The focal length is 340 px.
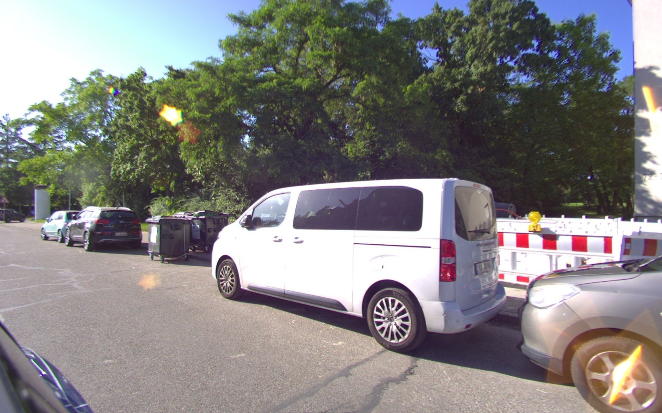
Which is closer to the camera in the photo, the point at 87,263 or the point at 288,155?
the point at 87,263

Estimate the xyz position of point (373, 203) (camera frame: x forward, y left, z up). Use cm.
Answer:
(412, -57, 3)

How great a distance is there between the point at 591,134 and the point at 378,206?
24.0 meters

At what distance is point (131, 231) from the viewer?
1311 centimetres

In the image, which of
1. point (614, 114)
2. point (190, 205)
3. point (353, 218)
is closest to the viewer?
point (353, 218)

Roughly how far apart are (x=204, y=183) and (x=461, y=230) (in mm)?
16749

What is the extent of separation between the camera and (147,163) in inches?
876

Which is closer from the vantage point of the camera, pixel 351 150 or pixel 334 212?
pixel 334 212

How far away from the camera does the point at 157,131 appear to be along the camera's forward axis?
18219mm

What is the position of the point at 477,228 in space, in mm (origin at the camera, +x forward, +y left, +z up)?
(3657, -1616, -239)

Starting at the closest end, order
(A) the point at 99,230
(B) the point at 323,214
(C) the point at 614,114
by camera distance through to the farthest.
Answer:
(B) the point at 323,214 → (A) the point at 99,230 → (C) the point at 614,114

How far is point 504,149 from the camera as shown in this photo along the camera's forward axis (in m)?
22.6

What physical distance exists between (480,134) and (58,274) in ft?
75.5

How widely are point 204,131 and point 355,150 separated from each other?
401 inches

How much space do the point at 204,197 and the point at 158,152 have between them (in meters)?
4.84

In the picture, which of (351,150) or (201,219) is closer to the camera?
(201,219)

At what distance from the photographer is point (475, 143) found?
22.8 m

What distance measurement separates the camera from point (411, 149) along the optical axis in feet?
55.8

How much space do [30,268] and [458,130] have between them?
21214mm

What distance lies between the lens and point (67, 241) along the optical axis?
1454cm

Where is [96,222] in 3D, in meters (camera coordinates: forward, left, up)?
(12.41, 8.27, -0.59)

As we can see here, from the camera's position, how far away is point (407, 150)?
17.1 m

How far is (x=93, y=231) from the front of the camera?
12.5 m
